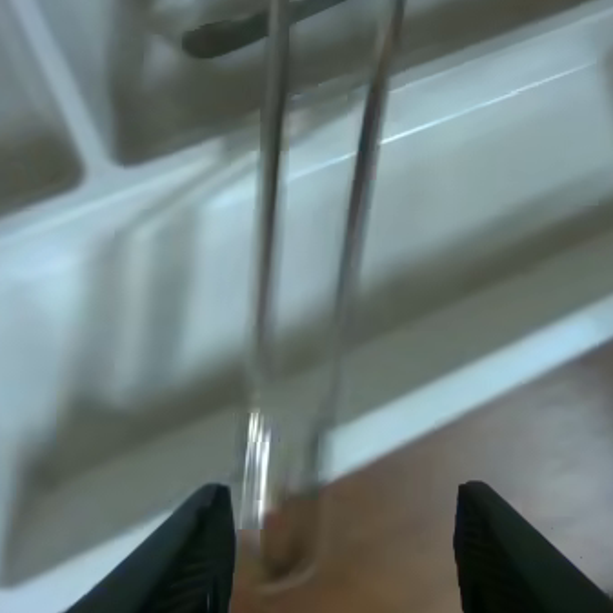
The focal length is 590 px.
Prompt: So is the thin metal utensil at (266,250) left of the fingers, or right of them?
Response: Easy: left.

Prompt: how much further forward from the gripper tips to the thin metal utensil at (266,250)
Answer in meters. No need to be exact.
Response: That'd be 0.15 meters.

